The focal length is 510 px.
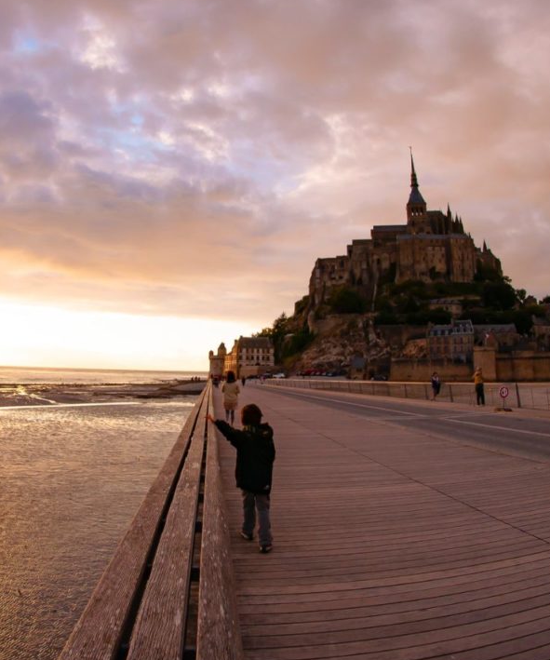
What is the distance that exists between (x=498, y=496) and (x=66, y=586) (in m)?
5.21

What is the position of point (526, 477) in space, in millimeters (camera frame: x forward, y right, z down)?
(7593, 3532, 2098)

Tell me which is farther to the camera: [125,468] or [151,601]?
[125,468]

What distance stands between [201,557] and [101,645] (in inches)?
48.5

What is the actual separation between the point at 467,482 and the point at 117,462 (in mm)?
9291

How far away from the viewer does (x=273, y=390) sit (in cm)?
4680

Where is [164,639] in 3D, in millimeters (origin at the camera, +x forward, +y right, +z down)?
(2548, -558, 1549)

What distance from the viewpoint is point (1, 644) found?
4520 millimetres

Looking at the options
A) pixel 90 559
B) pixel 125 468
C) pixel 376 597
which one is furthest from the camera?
pixel 125 468

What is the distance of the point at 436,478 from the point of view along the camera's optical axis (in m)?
7.69

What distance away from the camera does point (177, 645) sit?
2491mm

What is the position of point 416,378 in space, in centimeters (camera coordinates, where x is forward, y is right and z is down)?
(5529, 1470, 521)

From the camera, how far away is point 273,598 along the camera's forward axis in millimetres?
3633

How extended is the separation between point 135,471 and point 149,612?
9967 millimetres

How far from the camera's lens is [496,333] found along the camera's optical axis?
74.3m

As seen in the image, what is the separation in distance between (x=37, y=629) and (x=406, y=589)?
3.47 metres

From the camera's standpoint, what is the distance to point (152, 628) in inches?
105

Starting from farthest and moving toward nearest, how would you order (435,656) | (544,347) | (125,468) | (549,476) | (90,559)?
1. (544,347)
2. (125,468)
3. (549,476)
4. (90,559)
5. (435,656)

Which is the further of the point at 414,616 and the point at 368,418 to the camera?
the point at 368,418

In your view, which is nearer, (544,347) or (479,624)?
(479,624)

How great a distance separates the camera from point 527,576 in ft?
13.2

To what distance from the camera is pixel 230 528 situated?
5366 millimetres

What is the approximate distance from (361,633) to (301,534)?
198 centimetres
